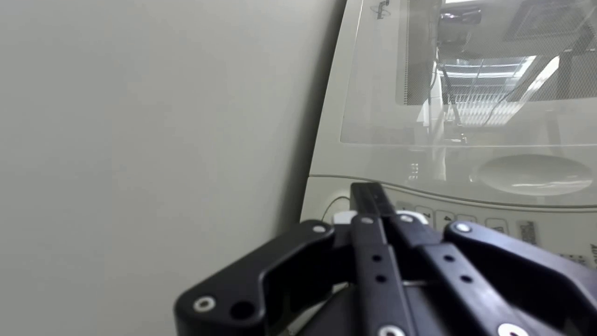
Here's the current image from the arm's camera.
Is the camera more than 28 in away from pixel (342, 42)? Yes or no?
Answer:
No.
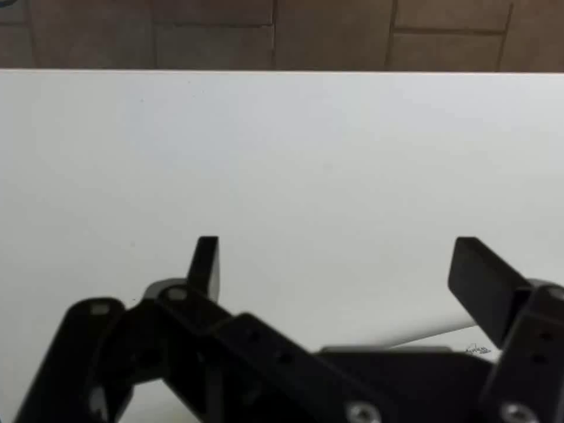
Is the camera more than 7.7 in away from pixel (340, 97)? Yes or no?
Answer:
Yes.
